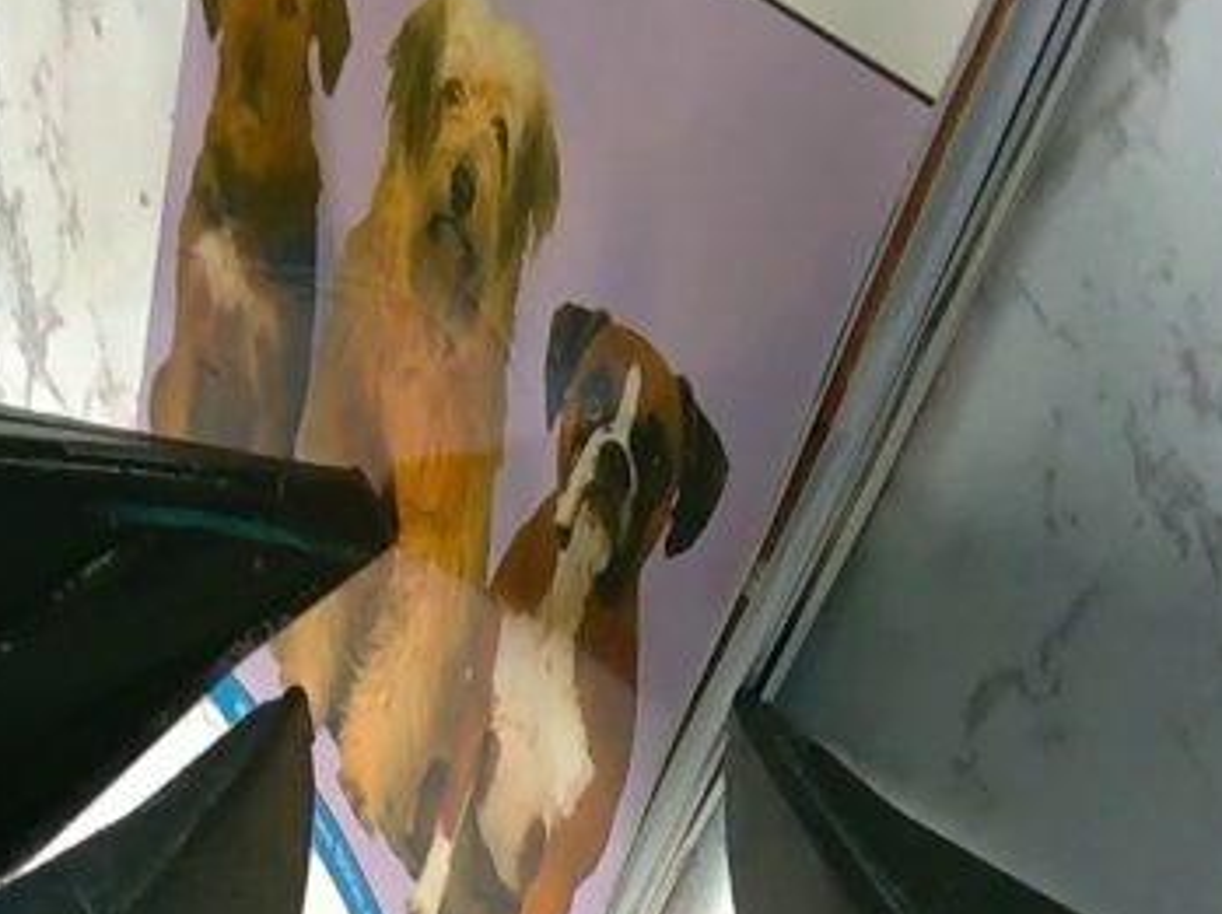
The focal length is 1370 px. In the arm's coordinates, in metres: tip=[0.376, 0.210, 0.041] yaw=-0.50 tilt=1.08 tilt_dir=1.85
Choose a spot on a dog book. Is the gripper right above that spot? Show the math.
Dog book: at (551, 134)
Going straight down, the gripper lands at: (646, 700)
Error right in the picture ~ -0.018 m
Error up in the picture ~ 0.066 m
Picture right, in the arm's axes = (cos(yaw), sin(yaw)) = (cos(-0.50), sin(-0.50)) = (0.878, -0.479)
Picture up, in the arm's axes = (-sin(yaw), cos(yaw)) = (0.479, 0.878)
Move = error right * picture right + error up * picture up = -0.018 * (0.878, -0.479) + 0.066 * (0.479, 0.878) = (0.016, 0.067) m
New position = tip + move = (0.376, 0.210) + (0.016, 0.067) = (0.392, 0.277) m
Distance to move = sqrt(0.016**2 + 0.067**2) = 0.069 m
Lined up (within 0.02 m)? 0.069 >= 0.02, so no
